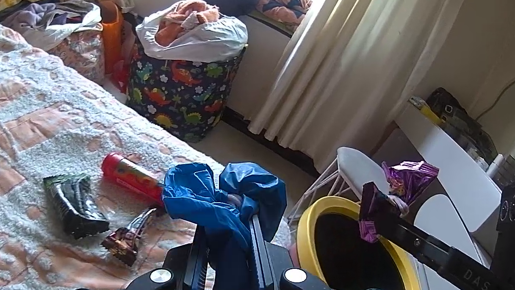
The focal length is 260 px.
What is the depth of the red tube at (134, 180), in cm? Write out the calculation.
True span ~ 2.9 cm
Endpoints: (129, 191), (141, 167)
Span in the image = sqrt((141 - 129)**2 + (191 - 167)**2) = 27 px
Distance = focal length * true span / span in the image = 260 * 2.9 / 27 = 27.9 cm
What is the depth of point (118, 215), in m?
0.243
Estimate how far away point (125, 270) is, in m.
0.205
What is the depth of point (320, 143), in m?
1.397
